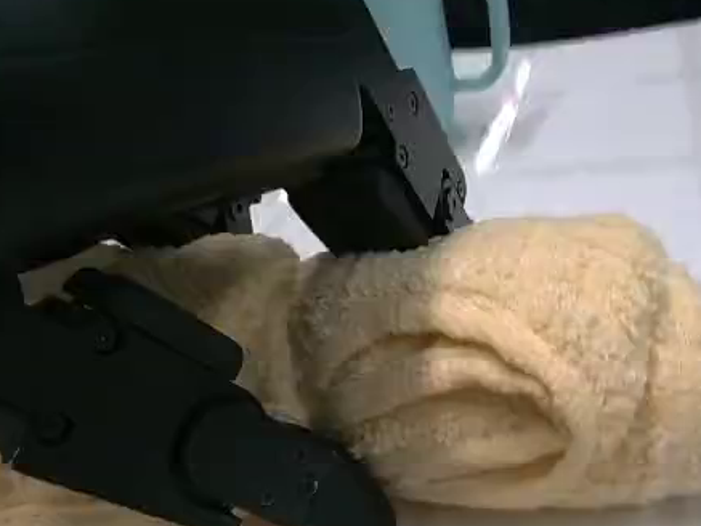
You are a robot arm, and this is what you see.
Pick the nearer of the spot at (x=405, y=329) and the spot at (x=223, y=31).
The spot at (x=223, y=31) is closest.
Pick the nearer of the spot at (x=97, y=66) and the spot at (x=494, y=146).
The spot at (x=97, y=66) is closest.
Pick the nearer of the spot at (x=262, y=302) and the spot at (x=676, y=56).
The spot at (x=262, y=302) is closest.
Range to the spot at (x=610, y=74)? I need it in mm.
329 mm, roughly.
